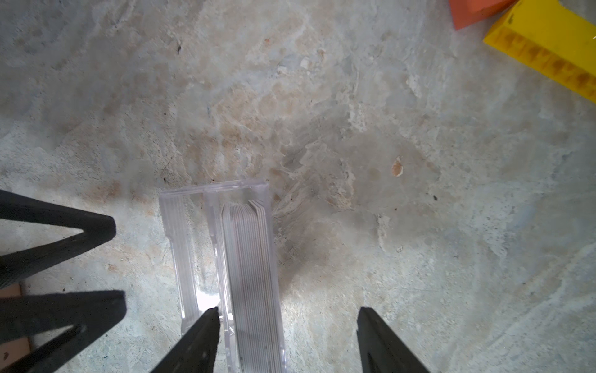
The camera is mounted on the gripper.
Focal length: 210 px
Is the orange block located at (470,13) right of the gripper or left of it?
The answer is right.
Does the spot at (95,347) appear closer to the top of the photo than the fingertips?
No.
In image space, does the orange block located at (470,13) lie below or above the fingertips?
In the image, the orange block located at (470,13) is above the fingertips.
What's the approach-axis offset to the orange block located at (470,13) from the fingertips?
Around 9.4 cm forward.
